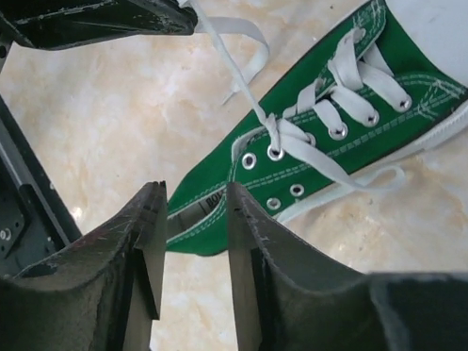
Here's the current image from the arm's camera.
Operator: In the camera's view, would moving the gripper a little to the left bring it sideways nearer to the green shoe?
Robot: No.
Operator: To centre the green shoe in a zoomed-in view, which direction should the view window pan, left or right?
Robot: Right.
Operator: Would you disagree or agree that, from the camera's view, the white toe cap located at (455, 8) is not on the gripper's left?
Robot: Agree.
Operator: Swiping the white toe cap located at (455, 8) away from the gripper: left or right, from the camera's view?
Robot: Right.
